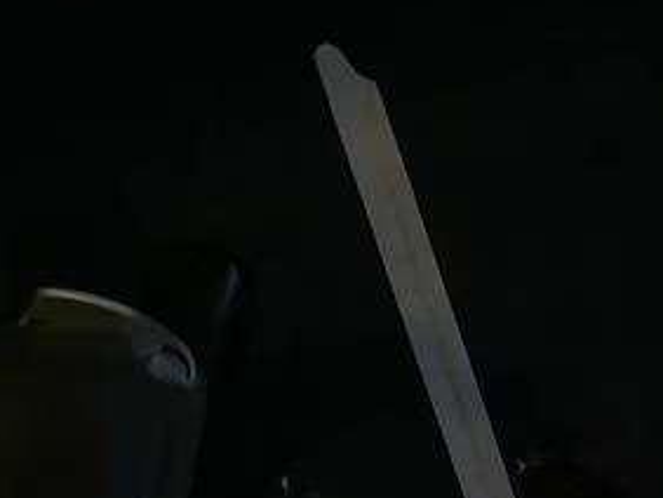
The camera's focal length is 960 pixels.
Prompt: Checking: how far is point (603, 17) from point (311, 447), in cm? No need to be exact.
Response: 32cm.

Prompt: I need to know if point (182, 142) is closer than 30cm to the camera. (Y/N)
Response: N.

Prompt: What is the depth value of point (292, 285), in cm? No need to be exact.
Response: 60cm.

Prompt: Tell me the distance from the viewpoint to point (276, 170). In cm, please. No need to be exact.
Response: 60cm.

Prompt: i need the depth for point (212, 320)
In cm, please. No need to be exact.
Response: 52cm.

